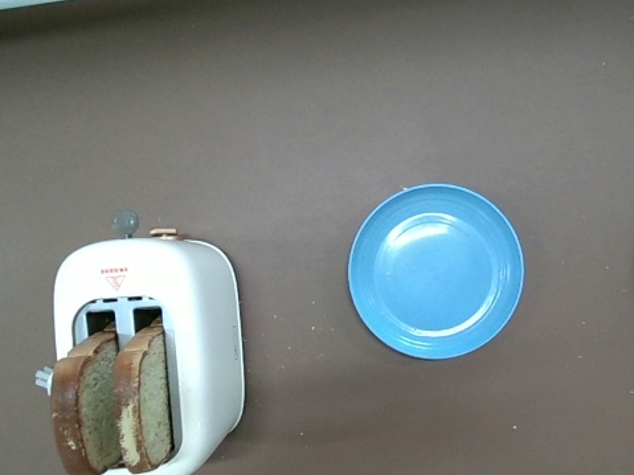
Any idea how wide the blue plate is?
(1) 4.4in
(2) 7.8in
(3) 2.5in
(2)
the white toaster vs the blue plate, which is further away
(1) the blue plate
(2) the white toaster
(1)
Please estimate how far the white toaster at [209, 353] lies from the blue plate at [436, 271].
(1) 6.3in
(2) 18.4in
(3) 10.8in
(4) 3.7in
(3)
